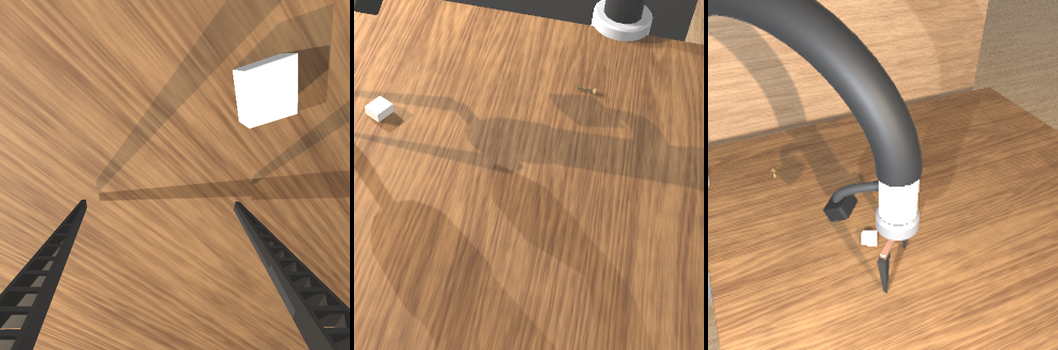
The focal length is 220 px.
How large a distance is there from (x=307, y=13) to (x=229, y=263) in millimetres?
159

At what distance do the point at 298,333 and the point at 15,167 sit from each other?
29.8 centimetres

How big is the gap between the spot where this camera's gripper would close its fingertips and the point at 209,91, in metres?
0.068

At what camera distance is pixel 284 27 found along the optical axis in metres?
0.106

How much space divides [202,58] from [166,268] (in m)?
0.144

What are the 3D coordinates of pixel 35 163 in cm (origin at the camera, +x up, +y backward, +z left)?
(0.7, -11.7, 7.9)

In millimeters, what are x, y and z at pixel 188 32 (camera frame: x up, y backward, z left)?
(64, -101, -5)

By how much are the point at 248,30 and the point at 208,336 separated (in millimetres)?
256

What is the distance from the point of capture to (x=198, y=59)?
107mm

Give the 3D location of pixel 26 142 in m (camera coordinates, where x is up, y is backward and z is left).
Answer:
(0.017, -0.111, 0.080)

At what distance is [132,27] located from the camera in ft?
0.315

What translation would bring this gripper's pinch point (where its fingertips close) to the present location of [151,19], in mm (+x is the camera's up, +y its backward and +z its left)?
(86, 37, 2)

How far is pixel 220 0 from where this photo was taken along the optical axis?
0.319 ft

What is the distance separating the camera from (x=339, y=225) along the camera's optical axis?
0.566 feet

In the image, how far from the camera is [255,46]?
0.108m

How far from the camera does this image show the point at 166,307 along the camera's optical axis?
19.5cm

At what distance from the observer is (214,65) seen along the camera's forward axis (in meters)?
0.109

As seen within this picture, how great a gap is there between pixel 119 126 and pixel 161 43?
0.044 m

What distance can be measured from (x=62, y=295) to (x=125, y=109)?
0.158m

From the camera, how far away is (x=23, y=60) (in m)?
0.094
